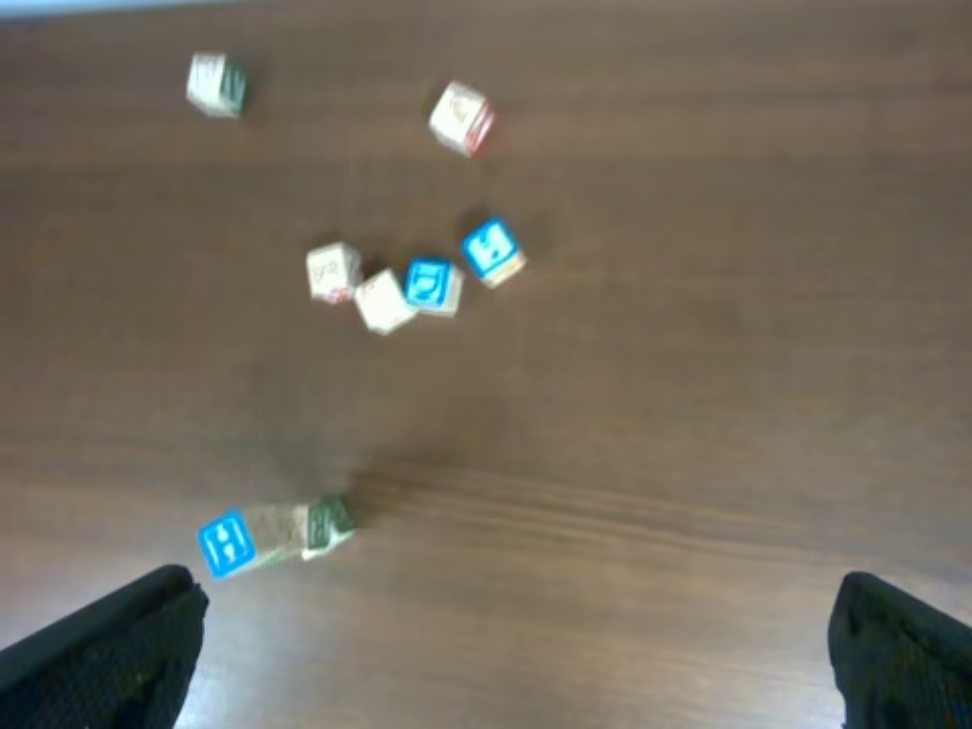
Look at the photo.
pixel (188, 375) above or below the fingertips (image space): Above
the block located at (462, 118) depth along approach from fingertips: 42.8cm
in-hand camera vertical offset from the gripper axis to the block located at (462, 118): Up by 3.5cm
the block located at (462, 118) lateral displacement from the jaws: Left by 3.9cm
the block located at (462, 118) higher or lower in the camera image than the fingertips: Higher
